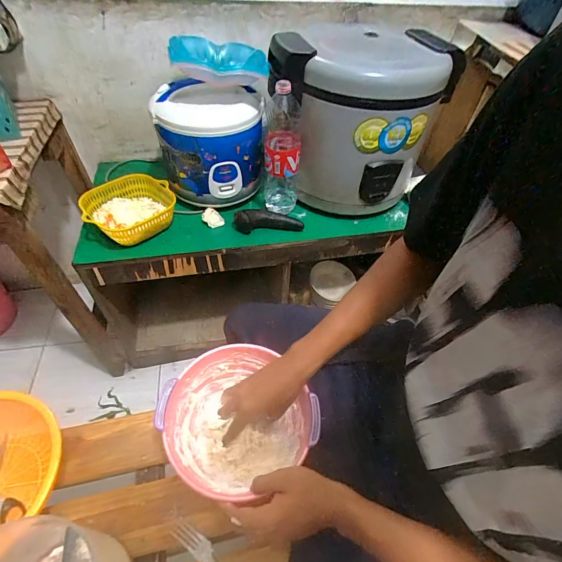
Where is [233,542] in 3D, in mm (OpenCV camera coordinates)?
(-64, 352, 448)

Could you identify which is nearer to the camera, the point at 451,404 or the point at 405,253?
the point at 451,404

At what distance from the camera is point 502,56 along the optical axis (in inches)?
32.24

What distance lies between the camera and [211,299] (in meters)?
1.119

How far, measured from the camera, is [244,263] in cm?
85.0

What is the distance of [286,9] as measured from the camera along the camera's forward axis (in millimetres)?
837

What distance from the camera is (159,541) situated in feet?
1.468

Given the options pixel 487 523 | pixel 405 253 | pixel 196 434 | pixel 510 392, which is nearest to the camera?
pixel 510 392

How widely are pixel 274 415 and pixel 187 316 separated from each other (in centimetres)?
71.9

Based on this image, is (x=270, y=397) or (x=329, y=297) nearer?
(x=270, y=397)

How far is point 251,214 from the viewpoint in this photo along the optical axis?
0.814m

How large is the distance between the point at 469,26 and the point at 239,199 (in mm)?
746

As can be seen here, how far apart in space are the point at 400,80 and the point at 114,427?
0.830 m

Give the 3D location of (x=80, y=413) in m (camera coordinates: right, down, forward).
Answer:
(-0.607, 0.402, 1.010)

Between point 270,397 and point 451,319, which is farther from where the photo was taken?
point 270,397

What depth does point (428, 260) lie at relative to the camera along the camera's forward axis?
44.6 cm

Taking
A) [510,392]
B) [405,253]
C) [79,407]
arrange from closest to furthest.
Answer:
[510,392]
[405,253]
[79,407]

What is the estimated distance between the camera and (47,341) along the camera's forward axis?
1145 mm

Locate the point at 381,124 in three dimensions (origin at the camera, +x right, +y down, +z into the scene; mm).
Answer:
(209, -325, 693)

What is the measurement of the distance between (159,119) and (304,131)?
32.0 cm

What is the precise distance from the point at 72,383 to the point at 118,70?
92.3cm

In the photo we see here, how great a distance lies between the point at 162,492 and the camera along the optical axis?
0.483 metres

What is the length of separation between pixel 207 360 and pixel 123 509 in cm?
22.7
